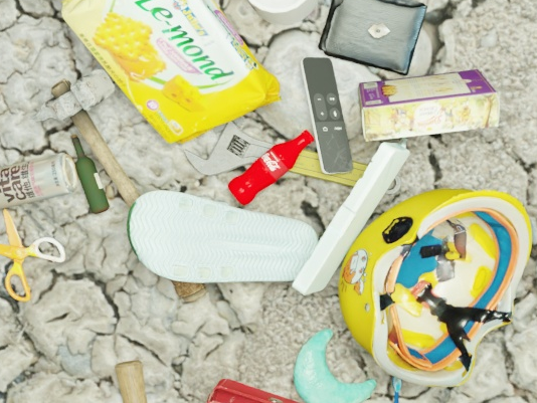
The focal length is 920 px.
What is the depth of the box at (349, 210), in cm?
107.3
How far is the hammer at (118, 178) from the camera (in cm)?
114.6
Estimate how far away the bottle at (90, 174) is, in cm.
118.9
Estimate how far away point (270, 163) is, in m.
1.11
